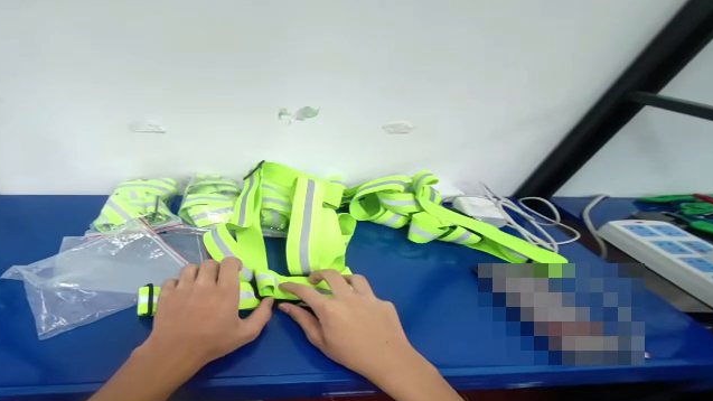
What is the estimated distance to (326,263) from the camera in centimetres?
41.7

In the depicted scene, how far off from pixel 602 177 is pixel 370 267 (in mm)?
511

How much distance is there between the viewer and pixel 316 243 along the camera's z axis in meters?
0.410

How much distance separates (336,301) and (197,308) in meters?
0.128

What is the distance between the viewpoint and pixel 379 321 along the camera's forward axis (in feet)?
1.057

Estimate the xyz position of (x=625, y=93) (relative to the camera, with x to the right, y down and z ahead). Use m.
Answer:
(0.340, -0.182, 0.666)

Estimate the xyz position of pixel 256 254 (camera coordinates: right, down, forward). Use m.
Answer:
(-0.120, 0.087, 0.425)

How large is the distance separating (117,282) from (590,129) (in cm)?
72.6

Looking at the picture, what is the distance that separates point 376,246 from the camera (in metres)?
0.595

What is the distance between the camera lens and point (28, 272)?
0.268 metres

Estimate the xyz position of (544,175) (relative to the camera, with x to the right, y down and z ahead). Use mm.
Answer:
(293, -48, 744)

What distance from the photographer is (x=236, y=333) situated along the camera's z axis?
279mm

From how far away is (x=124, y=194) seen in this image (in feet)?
1.377

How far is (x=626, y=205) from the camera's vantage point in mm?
869

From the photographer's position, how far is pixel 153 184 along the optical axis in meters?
0.459

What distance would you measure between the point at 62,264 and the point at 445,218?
51.2cm
